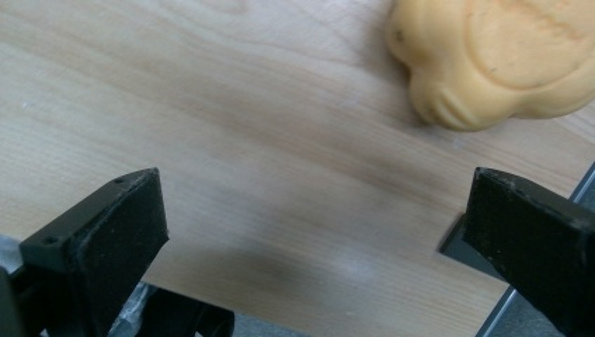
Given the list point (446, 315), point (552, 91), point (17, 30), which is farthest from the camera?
point (446, 315)

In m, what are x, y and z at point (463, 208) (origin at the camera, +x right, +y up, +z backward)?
(0.070, -0.017, -0.128)

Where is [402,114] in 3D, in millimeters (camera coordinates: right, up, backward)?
(41, 21, -117)

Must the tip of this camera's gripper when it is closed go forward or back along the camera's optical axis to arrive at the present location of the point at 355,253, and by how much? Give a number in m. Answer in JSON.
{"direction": "forward", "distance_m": 0.021}

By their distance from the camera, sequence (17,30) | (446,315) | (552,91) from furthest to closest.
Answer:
(446,315) → (17,30) → (552,91)

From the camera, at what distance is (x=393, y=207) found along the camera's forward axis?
5.03 inches

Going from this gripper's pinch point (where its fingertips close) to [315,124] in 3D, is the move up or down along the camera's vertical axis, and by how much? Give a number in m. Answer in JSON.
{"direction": "up", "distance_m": 0.024}

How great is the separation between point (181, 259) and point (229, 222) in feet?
0.094

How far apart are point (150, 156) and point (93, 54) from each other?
0.042 metres

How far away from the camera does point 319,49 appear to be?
0.112m

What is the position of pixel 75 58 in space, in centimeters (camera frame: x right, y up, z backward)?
(-8.3, 4.1, -11.3)

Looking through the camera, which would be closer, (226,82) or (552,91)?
(552,91)

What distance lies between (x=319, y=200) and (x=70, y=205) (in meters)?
0.105

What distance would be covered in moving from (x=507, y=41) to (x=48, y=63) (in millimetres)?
152

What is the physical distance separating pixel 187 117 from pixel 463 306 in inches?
5.82

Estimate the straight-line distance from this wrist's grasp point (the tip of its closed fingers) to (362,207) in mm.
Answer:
26

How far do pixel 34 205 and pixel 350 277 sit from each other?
0.457ft

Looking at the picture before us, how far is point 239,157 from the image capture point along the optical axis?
0.122 m

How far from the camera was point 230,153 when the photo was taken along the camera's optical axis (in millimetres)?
122

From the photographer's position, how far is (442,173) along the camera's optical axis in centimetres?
12.4

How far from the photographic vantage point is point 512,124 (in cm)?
11.8

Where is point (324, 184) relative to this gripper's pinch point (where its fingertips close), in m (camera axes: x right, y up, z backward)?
(0.003, 0.000, -0.013)

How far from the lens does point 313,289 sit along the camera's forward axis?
0.138 metres

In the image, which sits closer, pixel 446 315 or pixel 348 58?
pixel 348 58

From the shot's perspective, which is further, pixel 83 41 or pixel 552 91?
pixel 83 41

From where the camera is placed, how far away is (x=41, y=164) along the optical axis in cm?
12.4

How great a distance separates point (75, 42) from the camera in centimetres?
11.1
